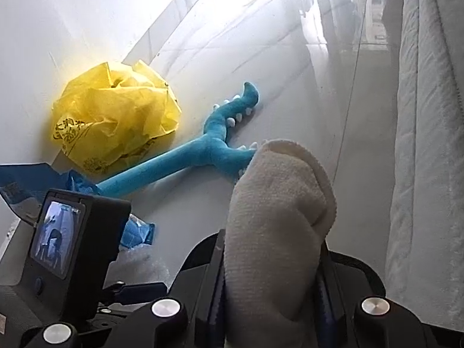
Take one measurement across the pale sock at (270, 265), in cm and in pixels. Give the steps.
True size ≈ 2.5 cm
Endpoints: (224, 260), (316, 270)
Size in pixels = √((316 − 224)² + (270 − 260)²) = 93 px
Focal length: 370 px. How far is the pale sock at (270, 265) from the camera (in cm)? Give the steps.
Distance from the camera = focal length × true size / size in pixels = 370 × 2.5 / 93 = 9.9 cm
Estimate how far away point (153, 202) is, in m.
0.81
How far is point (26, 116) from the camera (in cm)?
77.5
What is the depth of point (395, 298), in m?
0.23
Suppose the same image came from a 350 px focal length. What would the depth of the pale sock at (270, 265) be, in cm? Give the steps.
Distance from the camera = focal length × true size / size in pixels = 350 × 2.5 / 93 = 9.4 cm
